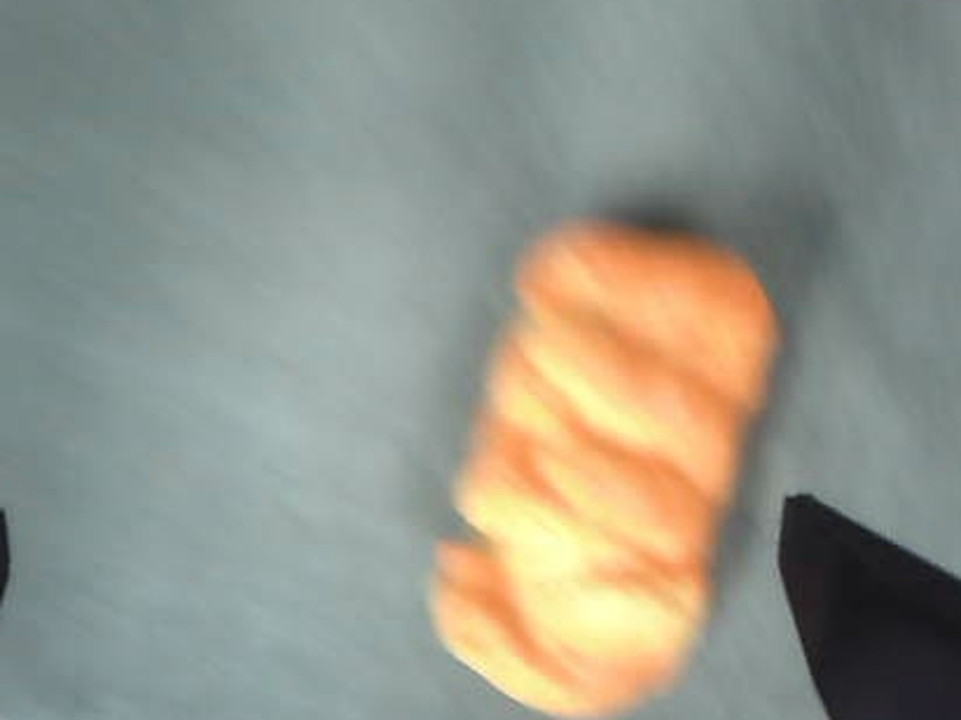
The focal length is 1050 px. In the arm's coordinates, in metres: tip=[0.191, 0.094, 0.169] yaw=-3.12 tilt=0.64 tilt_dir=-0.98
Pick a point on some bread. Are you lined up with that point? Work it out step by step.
Bread: at (609, 466)
Going straight down, the gripper lands at: (589, 492)
Error right in the picture: about 0.004 m
Error up in the picture: about 0.006 m
Picture right, in the arm's axes = (cos(yaw), sin(yaw)) = (cos(-3.12), sin(-3.12)) = (-1.000, -0.022)
Picture up, in the arm's axes = (-sin(yaw), cos(yaw)) = (0.022, -1.000)
Move = error right * picture right + error up * picture up = 0.004 * (-1.000, -0.022) + 0.006 * (0.022, -1.000) = (-0.004, -0.006) m
Target = tip + move = (0.191, 0.094) + (-0.004, -0.006) = (0.187, 0.088) m
Length of the move = sqrt((-0.004)^2 + (-0.006)^2) = 0.007 m
Lined up (within 0.02 m)? 0.007 < 0.02, so yes
